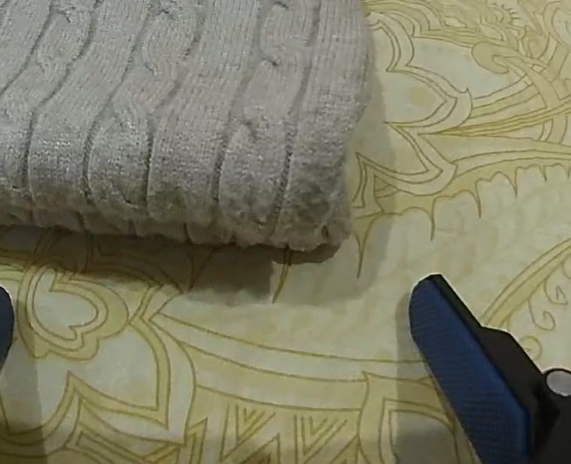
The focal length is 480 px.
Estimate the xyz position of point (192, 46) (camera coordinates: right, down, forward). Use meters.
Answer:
(-0.021, -0.042, 0.102)

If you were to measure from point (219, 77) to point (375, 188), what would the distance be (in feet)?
0.20

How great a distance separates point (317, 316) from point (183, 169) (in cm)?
5.3

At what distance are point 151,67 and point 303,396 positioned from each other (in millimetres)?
84

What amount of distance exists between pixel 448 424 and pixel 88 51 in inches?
5.06

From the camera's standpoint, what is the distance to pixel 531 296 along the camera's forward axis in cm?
12.6

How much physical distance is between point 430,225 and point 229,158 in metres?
0.07

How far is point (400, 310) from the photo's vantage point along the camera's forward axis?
0.397 ft

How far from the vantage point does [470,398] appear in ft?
0.29

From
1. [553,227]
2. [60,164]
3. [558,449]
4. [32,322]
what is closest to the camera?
[558,449]

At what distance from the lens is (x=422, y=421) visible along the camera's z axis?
110 mm

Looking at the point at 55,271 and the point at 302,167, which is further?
the point at 55,271

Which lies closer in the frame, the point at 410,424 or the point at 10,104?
the point at 10,104

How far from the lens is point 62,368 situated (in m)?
0.10

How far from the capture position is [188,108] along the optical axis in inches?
3.51

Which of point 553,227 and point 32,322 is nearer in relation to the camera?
point 32,322

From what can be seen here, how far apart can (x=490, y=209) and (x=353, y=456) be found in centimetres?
8.2

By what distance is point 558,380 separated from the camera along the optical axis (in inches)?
3.00

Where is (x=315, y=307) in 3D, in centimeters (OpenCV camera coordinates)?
(0.8, 1.9, 11.9)

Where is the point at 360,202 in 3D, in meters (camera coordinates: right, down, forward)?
(0.021, -0.008, 0.136)

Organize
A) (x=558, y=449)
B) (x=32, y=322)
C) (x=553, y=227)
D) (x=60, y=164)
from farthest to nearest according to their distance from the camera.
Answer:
(x=553, y=227) → (x=32, y=322) → (x=60, y=164) → (x=558, y=449)

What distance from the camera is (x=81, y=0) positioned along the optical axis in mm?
107

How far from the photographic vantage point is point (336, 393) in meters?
0.11
